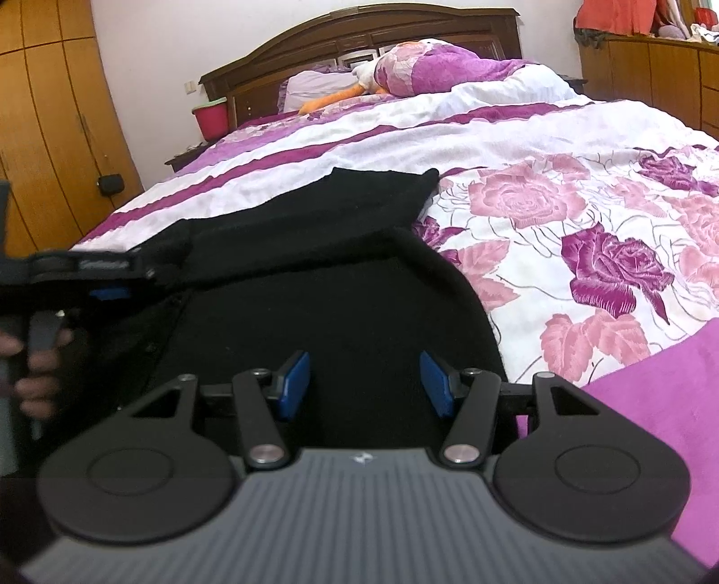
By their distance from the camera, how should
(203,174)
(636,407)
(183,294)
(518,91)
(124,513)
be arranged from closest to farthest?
(124,513), (636,407), (183,294), (518,91), (203,174)

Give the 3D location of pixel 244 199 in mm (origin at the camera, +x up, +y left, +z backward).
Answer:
(114, 172, -450)

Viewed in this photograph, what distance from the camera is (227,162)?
2.794ft

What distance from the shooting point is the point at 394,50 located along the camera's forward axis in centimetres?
103.2

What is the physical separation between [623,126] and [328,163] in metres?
0.465

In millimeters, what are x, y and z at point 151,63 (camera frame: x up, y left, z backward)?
(1665, 1650, -1784)

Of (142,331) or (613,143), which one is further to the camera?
(613,143)

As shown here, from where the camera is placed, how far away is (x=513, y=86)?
678 mm

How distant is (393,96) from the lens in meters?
1.122

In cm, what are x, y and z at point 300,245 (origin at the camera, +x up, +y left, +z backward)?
(2.7, 5.3, -27.4)

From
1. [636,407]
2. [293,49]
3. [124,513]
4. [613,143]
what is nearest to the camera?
[124,513]

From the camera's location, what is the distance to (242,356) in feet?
0.567

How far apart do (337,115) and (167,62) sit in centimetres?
187.1

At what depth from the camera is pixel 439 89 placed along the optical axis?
0.915 metres

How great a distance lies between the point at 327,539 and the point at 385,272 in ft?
0.636

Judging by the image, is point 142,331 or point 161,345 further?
point 142,331

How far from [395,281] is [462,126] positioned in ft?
1.184

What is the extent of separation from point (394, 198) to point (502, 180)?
11.2cm

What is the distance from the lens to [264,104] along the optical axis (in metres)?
1.877

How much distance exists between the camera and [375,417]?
0.129 meters

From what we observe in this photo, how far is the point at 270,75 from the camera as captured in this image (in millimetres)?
1835

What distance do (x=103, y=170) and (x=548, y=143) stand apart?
2819 mm

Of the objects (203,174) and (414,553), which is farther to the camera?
(203,174)
